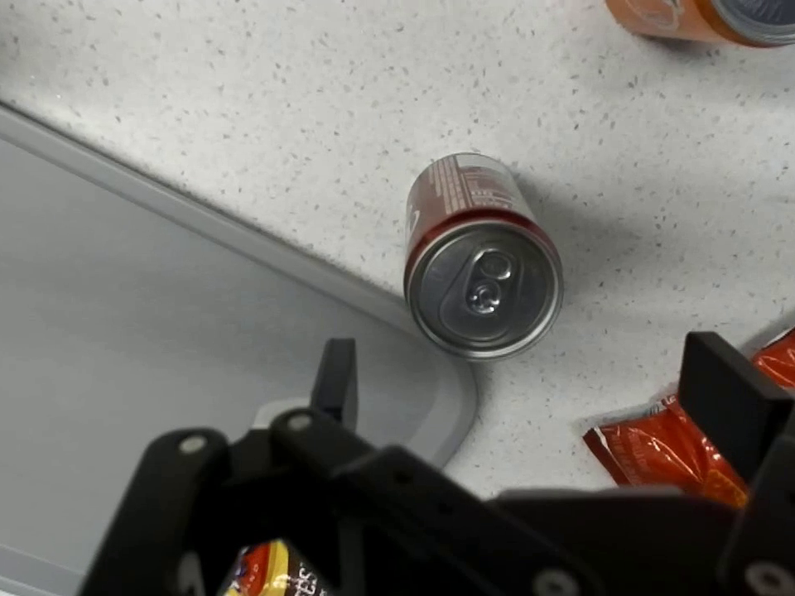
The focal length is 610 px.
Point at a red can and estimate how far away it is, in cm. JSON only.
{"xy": [483, 270], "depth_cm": 19.9}
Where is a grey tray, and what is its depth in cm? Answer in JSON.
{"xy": [96, 319], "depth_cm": 33.2}
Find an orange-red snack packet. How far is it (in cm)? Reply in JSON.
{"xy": [652, 448], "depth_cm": 33.2}
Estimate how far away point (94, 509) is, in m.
0.389
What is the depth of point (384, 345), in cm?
33.2
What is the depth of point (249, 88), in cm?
28.1
